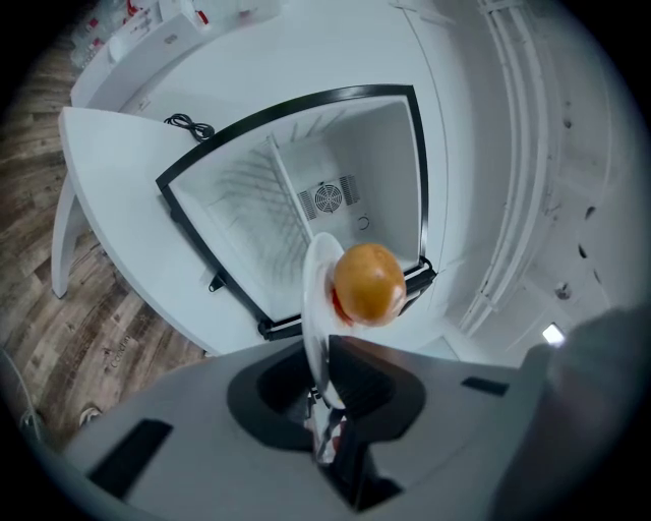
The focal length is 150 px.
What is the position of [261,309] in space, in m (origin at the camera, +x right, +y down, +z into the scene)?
(-0.149, 0.118, 0.341)

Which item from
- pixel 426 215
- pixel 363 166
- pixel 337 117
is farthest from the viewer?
pixel 363 166

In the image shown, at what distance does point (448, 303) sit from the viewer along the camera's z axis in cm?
207.0

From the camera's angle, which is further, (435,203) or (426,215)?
(435,203)

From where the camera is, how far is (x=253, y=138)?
7.09 inches

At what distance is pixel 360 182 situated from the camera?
42.6 cm

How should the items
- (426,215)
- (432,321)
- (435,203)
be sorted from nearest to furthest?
(426,215), (435,203), (432,321)

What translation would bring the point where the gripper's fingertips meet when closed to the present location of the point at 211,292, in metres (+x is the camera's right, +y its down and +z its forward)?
(-0.226, 0.009, 0.143)

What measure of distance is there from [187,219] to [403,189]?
42.0 cm

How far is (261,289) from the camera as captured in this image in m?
0.365

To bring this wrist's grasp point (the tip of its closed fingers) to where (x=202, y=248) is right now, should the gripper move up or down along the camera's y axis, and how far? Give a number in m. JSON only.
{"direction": "up", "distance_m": 0.074}

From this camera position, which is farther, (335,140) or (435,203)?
(435,203)

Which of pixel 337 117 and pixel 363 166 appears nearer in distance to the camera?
pixel 337 117

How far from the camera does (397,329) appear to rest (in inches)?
81.24

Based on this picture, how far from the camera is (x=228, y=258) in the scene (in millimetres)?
275

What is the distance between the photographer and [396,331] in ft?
6.844

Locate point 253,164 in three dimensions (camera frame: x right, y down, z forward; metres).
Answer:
(-0.183, -0.249, 0.339)

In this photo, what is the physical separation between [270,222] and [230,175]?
6.69 inches

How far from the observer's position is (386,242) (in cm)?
45.9

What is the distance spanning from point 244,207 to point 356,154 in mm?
349

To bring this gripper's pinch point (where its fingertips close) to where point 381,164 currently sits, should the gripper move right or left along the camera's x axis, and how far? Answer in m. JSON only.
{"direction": "right", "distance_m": 0.130}

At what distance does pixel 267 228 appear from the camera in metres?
0.441

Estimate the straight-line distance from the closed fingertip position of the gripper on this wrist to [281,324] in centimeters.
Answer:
30.6

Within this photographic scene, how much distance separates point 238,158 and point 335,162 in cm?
25.3

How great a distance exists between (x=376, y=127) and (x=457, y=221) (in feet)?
5.012

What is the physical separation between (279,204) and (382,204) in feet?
0.960

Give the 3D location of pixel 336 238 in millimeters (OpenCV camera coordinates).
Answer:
(39, -73, 513)
